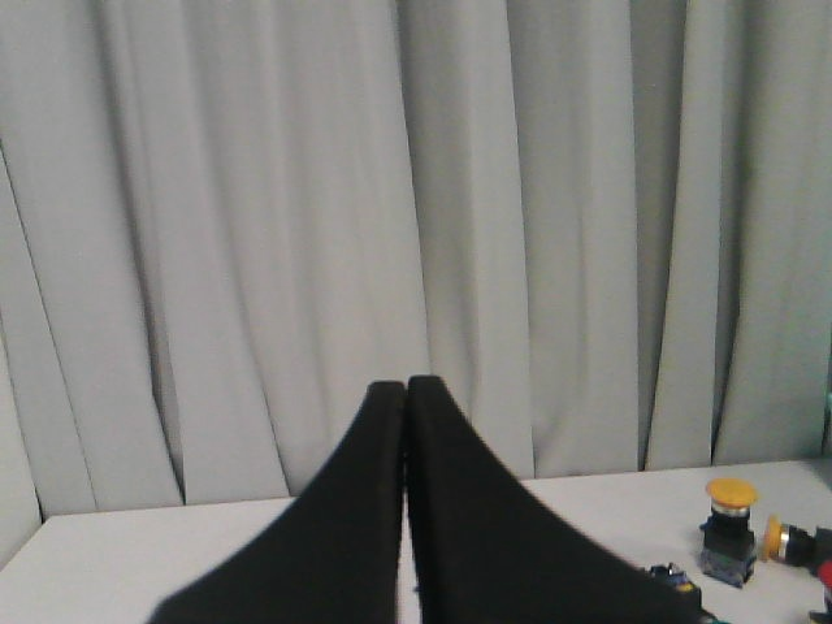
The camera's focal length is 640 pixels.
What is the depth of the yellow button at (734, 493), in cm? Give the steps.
Real span ≈ 3.7 cm
Edge pixels: (709, 493), (755, 493)
Span in pixels = 755 − 709 = 46 px
Depth = focal length × real span ÷ span in pixels = 640 × 3.7 ÷ 46 = 51.5 cm
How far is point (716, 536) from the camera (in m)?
0.526
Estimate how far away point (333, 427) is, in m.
0.678
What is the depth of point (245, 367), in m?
0.648
